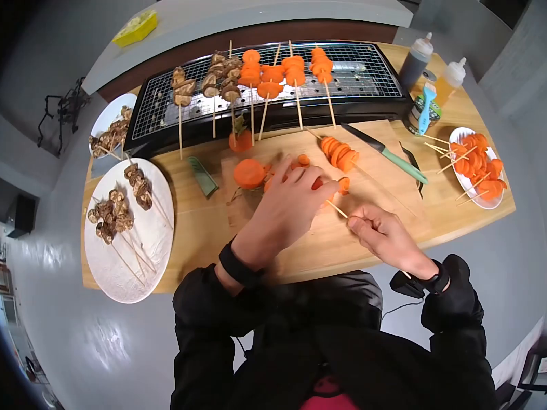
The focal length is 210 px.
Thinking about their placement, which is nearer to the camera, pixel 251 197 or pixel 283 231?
pixel 283 231

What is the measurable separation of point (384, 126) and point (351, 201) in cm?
17.6

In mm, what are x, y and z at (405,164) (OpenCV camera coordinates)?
(235, -74, 320)

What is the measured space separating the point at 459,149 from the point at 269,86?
1.302 ft

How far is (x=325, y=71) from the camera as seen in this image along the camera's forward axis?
1.052 feet

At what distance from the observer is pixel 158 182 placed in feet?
1.22

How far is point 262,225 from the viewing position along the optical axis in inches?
9.48

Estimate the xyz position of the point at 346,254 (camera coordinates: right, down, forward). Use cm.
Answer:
(11.3, 7.8, 30.7)

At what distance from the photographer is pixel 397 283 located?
268 millimetres

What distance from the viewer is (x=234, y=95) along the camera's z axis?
33.7 centimetres

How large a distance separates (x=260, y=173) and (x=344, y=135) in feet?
0.56

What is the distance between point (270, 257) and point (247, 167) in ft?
0.50

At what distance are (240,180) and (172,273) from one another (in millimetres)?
220

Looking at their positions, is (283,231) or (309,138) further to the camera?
(309,138)

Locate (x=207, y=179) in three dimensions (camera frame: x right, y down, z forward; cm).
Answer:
(-12.4, -4.7, 38.0)

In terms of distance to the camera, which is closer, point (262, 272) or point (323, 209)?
point (262, 272)

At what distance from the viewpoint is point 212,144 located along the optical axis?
40.6 centimetres

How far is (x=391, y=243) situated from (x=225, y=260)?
21.0cm

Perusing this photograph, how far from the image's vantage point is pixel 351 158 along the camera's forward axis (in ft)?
1.04

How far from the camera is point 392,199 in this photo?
0.32 metres

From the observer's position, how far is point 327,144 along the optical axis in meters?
0.33
